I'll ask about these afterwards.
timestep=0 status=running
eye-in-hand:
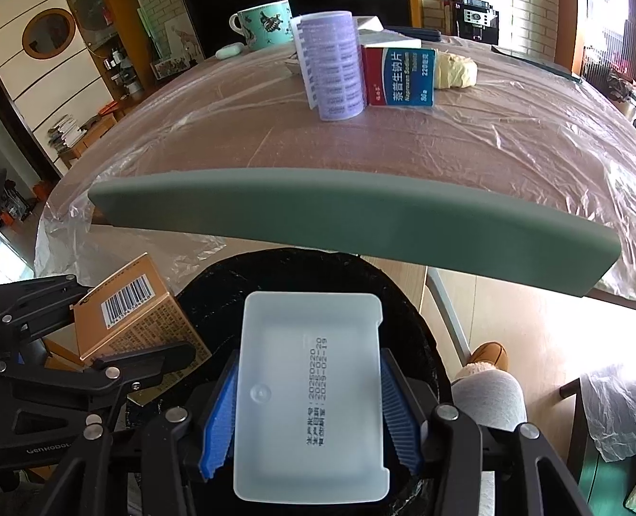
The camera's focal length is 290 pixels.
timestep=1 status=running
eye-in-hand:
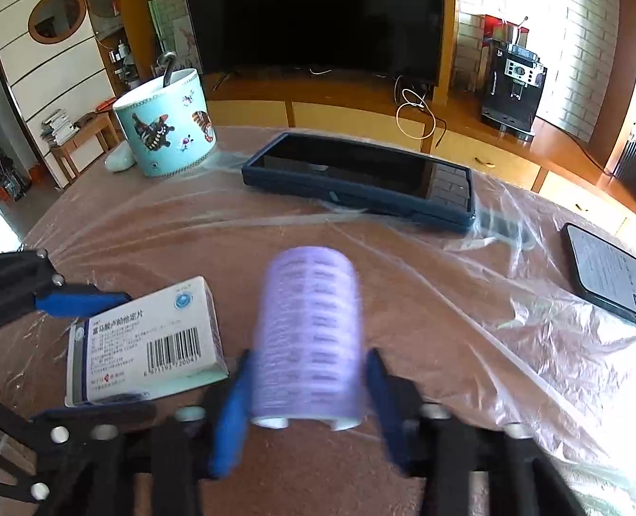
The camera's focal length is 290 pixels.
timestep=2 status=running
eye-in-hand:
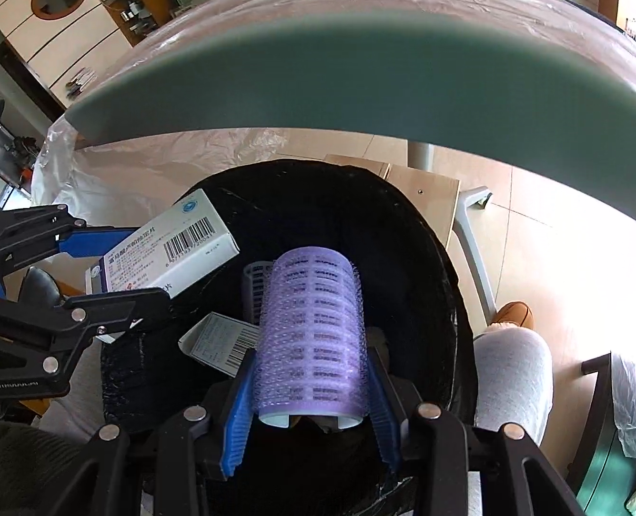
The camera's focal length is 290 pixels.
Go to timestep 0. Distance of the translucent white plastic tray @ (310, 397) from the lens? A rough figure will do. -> Approximately 9 centimeters
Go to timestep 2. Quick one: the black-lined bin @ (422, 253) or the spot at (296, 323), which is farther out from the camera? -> The black-lined bin @ (422, 253)
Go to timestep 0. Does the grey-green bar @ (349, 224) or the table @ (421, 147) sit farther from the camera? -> The table
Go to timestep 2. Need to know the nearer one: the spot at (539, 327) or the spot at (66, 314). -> The spot at (66, 314)
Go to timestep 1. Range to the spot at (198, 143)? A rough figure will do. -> Approximately 23 centimeters
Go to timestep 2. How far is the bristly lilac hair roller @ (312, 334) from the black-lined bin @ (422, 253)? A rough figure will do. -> Approximately 8 centimeters
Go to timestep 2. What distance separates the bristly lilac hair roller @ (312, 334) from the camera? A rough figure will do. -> Approximately 10 centimeters
